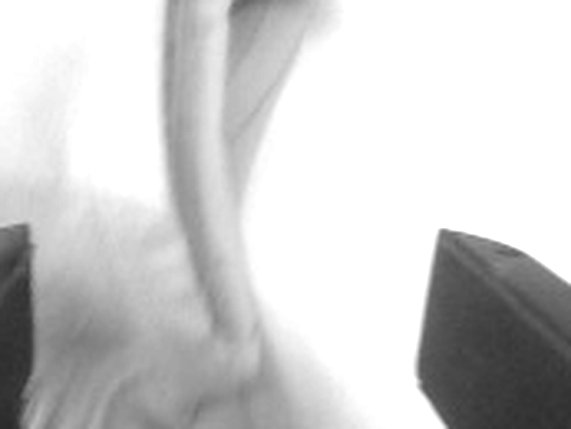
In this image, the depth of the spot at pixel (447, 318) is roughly 99 millimetres.
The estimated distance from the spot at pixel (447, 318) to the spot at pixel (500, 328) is 12 millimetres.
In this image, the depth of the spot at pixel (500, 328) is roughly 88 millimetres.
